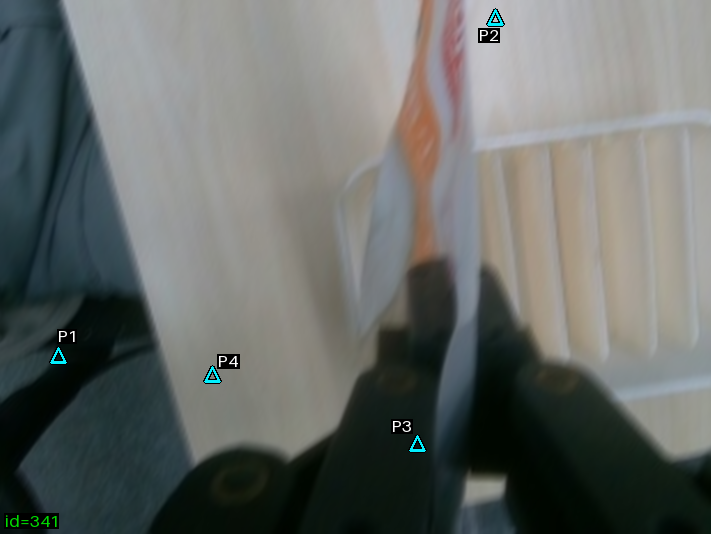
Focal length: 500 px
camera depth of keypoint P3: 60 mm.
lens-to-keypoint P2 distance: 308 mm.
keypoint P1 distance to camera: 622 mm.
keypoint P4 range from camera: 357 mm.
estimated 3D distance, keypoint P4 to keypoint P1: 367 mm.
